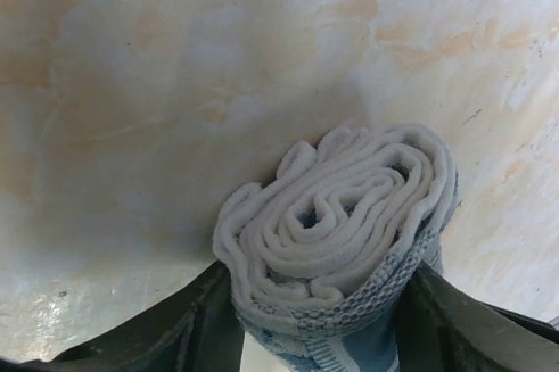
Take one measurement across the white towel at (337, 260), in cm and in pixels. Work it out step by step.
Real size ≈ 5.2 cm
Edge pixels: (215, 232), (411, 277)
Apparent size = √((411 − 215)² + (277 − 232)²) = 201 px
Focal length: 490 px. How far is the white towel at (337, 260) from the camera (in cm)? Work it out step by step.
Distance from the camera = focal length × real size ÷ apparent size = 490 × 5.2 ÷ 201 = 12.7 cm
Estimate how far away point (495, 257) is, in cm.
32.0
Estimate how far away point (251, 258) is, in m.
0.126
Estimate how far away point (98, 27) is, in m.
0.088
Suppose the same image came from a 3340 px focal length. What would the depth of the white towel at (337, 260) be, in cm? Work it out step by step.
Distance from the camera = focal length × real size ÷ apparent size = 3340 × 5.2 ÷ 201 = 86.4 cm
